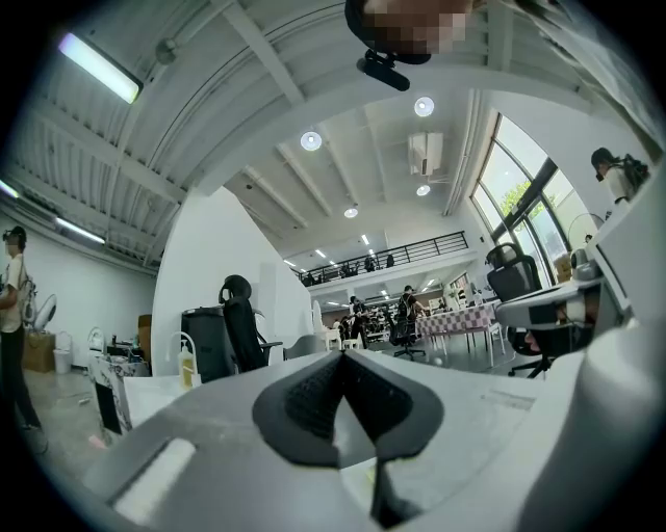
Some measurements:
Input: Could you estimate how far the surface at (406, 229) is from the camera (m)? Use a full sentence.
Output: The surface at (406, 229) sits 6.29 metres from the camera.
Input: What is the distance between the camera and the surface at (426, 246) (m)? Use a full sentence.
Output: The surface at (426, 246) appears at a camera distance of 5.74 metres.
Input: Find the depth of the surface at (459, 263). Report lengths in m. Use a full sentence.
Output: Looking through the camera, the surface at (459, 263) is about 4.99 metres away.
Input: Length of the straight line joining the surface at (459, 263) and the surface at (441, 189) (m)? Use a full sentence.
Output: distance from the surface at (459, 263) to the surface at (441, 189) is roughly 3.22 metres
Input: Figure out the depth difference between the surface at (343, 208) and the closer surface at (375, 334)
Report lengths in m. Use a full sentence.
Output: The camera's distance to the surface at (343, 208) is greater than its distance to the surface at (375, 334) by 1.28 metres.
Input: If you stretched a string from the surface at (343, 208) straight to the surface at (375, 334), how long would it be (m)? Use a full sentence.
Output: Measured point to point, the surface at (343, 208) and the surface at (375, 334) are 5.87 metres apart.
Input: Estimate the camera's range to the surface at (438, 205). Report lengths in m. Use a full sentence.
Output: Seen from the camera, the surface at (438, 205) lies at a depth of 5.84 metres.
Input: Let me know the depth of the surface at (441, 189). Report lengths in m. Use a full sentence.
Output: Measured from the camera, the surface at (441, 189) is 5.47 metres away.
